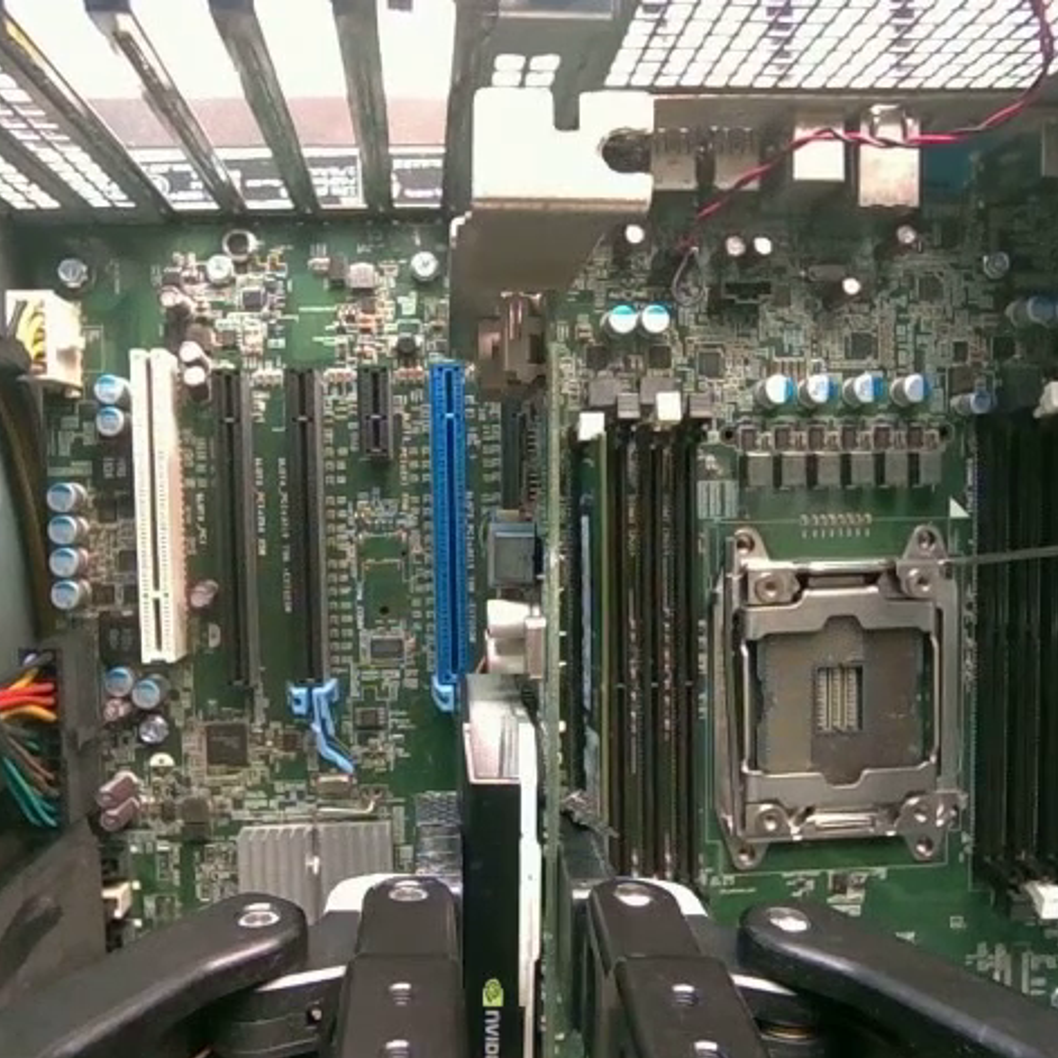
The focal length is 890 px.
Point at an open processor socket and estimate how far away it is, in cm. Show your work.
Position in the image: (836, 699)
Endpoints: (833, 560), (839, 839)
Apparent span = sqrt((839 - 833)^2 + (839 - 560)^2) = 279 px
Actual span: about 8.4 cm
Depth = focal length * actual span / apparent span = 890 * 8.4 / 279 = 26.8 cm
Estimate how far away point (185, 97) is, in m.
0.18
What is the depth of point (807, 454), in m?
0.26
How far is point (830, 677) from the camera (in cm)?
26.4
